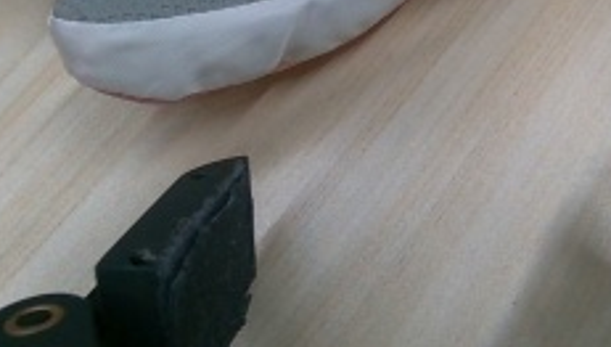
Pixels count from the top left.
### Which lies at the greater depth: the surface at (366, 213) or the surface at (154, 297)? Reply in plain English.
The surface at (366, 213), by depth.

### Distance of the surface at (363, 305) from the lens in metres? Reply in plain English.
It's roughly 0.106 meters from the lens.

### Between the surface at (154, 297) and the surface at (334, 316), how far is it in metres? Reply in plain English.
Estimated: 0.049 meters.

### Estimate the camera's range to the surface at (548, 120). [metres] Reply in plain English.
It's about 0.113 meters away.

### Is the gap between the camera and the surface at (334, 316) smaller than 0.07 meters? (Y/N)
N

